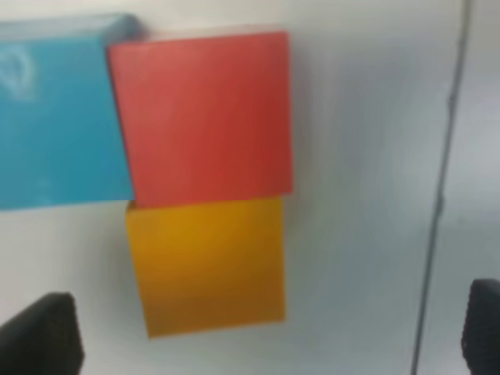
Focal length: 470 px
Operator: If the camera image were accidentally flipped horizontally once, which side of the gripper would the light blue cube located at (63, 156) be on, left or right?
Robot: right
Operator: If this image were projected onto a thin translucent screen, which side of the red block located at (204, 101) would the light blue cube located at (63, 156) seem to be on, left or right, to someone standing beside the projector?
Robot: left
